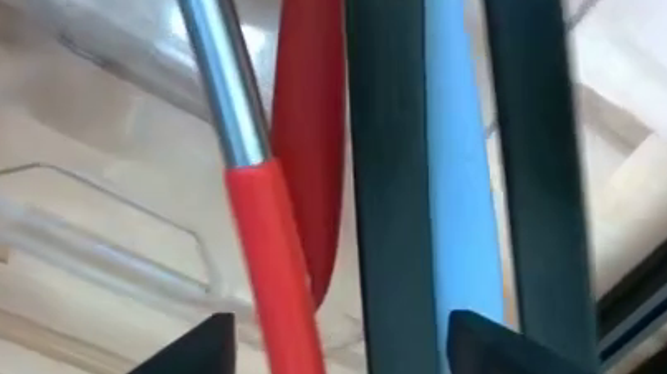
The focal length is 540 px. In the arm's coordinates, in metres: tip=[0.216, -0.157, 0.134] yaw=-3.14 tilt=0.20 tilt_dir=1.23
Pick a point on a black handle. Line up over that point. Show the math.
Black handle: pixel (379, 202)
Going straight down, the gripper lands at: (352, 251)
Offset right in the image ≈ 0.006 m
Offset up in the image ≈ 0.013 m
Image right, in the arm's axes = (cos(yaw), sin(yaw)) = (cos(-3.14), sin(-3.14)) = (-1.000, -0.002)
Image up, in the arm's axes = (-sin(yaw), cos(yaw)) = (0.002, -1.000)
Move = offset right × image right + offset up × image up = 0.006 × (-1.000, -0.002) + 0.013 × (0.002, -1.000) = (-0.006, -0.013) m
Target = tip + move = (0.216, -0.157) + (-0.006, -0.013) = (0.210, -0.170) m
Length of the move = √((-0.006)² + (-0.013)²) = 0.014 m
Lined up to begin with (within 0.02 m)? 0.014 < 0.02, so yes
